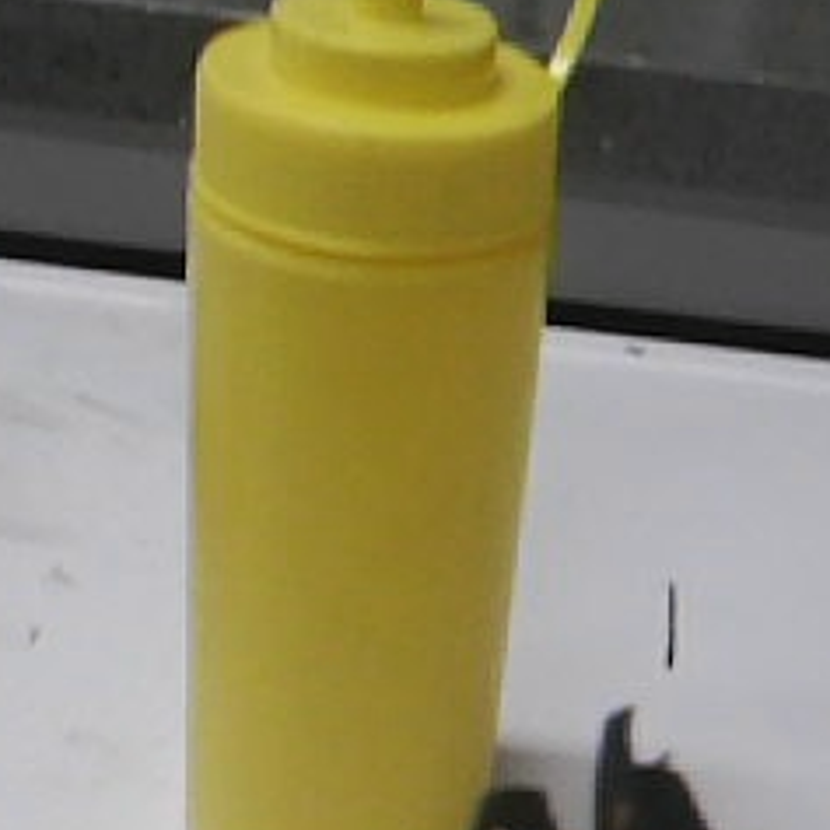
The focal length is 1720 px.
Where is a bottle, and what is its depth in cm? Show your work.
Location: (376, 141)
Edges: (191, 250), (539, 310)
Apparent size = sqrt((539 - 191)^2 + (310 - 250)^2) = 353 px
True size: about 5.9 cm
Depth = focal length * true size / apparent size = 1720 * 5.9 / 353 = 28.7 cm
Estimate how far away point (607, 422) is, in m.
0.537
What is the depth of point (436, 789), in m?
0.335
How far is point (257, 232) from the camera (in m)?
0.274
